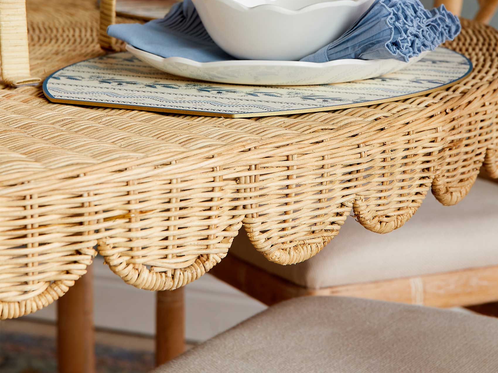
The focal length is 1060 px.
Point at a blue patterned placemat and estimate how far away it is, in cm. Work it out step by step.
Position in the image: (239, 100)
Edge pixels: (42, 88), (470, 71)
Apparent size = sqrt((470 - 42)^2 + (88 - 71)^2) = 428 px
Physical size ≈ 37.1 cm
Depth = focal length * physical size / apparent size = 1060 * 37.1 / 428 = 91.9 cm
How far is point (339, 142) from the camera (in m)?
0.81
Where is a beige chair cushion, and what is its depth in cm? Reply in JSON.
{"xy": [433, 241], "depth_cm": 123.0}
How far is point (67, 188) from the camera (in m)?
0.73
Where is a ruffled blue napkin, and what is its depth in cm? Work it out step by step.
Position in the image: (362, 40)
Edge pixels: (110, 34), (459, 26)
Apparent size = sqrt((459 - 110)^2 + (34 - 26)^2) = 349 px
Physical size ≈ 31.2 cm
Depth = focal length * physical size / apparent size = 1060 * 31.2 / 349 = 94.8 cm
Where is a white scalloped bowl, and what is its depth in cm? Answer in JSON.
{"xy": [282, 10], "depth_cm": 89.6}
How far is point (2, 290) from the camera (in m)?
0.73
